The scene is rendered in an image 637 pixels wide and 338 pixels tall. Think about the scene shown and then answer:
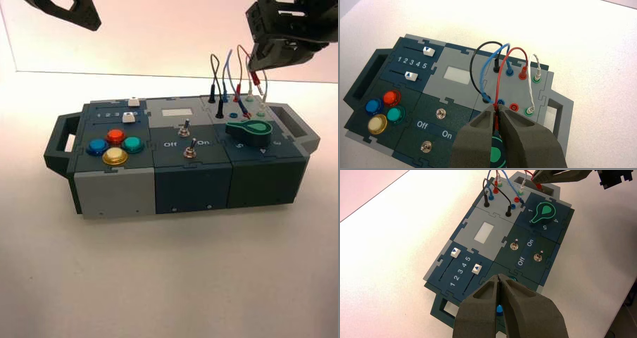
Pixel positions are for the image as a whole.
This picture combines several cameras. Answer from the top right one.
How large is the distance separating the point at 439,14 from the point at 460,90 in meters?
0.311

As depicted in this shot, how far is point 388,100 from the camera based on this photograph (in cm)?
25.6

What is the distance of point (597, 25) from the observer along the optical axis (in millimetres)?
367

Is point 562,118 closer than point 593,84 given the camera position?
Yes

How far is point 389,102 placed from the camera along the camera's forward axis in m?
0.255

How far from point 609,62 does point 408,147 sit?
437 millimetres

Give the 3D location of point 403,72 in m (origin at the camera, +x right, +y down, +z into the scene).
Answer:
(-0.158, -0.022, 0.282)

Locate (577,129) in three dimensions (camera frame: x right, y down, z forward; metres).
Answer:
(0.180, 0.087, 0.291)

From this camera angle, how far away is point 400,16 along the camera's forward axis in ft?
1.529

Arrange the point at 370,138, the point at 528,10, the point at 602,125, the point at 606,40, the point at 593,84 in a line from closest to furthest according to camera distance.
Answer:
the point at 370,138 → the point at 602,125 → the point at 593,84 → the point at 606,40 → the point at 528,10

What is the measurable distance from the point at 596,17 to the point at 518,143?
44.6cm

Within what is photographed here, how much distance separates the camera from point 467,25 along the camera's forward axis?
0.417 meters

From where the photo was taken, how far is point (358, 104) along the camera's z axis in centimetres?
27.1

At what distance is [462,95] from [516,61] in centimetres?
11.1

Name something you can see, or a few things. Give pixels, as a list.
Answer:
- red wire (500,70)
- white lead (530,88)
- blue lead (482,74)
- black lead (471,69)
- blue socket (501,102)

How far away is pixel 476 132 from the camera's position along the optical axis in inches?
3.18

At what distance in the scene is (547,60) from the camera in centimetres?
35.0

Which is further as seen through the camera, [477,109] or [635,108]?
[635,108]
